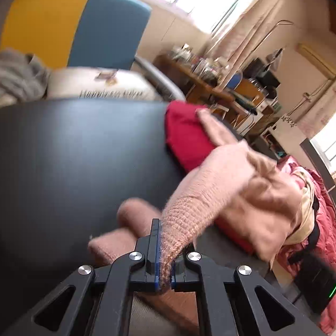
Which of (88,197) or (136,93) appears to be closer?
(88,197)

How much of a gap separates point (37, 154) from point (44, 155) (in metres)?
0.015

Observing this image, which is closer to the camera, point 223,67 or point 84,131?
point 84,131

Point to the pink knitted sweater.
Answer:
[256,191]

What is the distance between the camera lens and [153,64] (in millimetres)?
1174

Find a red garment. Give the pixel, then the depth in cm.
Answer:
(184,135), 39.9 cm

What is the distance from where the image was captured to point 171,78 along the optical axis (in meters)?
1.352

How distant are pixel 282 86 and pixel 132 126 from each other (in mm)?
2834

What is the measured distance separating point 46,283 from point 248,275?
0.614ft

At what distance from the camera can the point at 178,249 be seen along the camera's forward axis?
0.090 m

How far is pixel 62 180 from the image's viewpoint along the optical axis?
190 mm

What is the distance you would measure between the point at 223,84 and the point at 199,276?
1.578 m

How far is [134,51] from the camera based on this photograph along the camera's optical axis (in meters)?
0.743

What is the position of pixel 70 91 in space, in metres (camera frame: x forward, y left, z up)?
(0.467, 0.347, 0.284)

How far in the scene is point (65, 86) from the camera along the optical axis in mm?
462

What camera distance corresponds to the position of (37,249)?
0.121 m

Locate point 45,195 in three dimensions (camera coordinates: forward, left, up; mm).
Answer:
(165, 158, -32)

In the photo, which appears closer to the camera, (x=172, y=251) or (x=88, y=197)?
(x=172, y=251)

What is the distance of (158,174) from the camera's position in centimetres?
28.5
